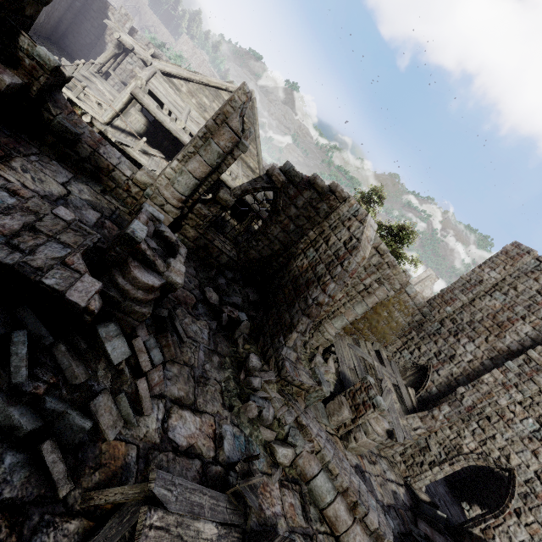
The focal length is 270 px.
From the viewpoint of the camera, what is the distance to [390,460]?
1285 centimetres

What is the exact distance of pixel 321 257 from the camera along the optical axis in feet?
33.0

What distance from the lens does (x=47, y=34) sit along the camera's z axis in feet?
72.6

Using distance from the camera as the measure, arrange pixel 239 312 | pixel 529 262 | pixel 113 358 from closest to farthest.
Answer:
pixel 113 358 → pixel 239 312 → pixel 529 262

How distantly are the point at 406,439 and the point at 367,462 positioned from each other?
2.63 meters

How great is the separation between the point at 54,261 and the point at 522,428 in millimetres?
16673

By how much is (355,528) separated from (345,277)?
659cm

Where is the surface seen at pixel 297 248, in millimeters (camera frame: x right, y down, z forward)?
(1111, -935, 11289)

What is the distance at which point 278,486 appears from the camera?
632 cm

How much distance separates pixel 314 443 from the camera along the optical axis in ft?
24.3

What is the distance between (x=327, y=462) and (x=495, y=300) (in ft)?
43.4

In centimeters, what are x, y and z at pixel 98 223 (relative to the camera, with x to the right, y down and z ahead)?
(-470, -128, 740)

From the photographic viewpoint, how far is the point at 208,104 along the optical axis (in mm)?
15234

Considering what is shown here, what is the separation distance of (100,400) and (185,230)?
6937 millimetres

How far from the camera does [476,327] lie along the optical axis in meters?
14.3

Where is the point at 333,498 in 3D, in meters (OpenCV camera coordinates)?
(1.55, 5.66, 6.75)

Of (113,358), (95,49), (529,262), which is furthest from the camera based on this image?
(95,49)

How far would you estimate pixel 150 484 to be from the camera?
3264mm

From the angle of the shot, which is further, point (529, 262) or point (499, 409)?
point (529, 262)

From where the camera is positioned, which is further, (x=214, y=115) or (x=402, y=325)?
(x=402, y=325)

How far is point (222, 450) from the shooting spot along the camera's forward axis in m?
5.75

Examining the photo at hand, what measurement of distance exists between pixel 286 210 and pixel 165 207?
4377 mm

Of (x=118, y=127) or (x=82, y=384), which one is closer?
(x=82, y=384)
